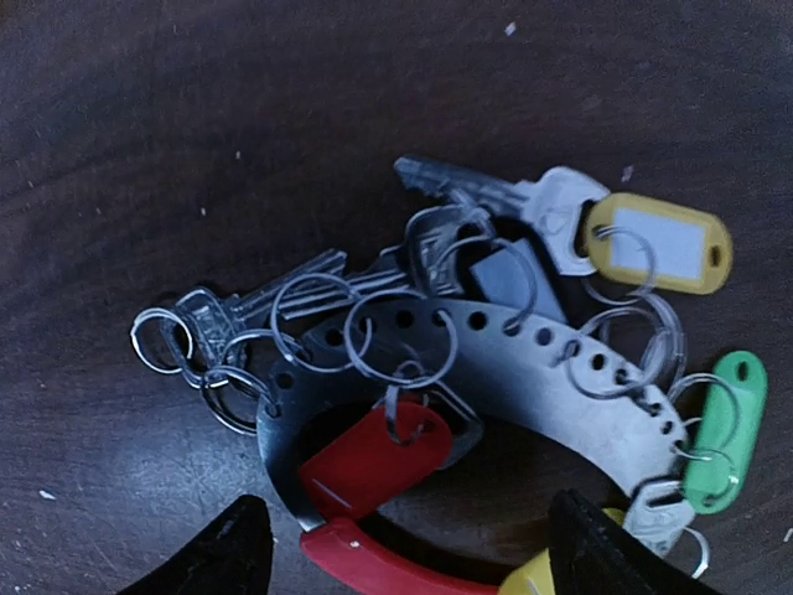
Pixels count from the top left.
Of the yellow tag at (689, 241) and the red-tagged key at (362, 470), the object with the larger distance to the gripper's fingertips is the yellow tag.
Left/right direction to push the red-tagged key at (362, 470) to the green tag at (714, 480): right.
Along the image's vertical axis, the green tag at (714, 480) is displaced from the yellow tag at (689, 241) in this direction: down.
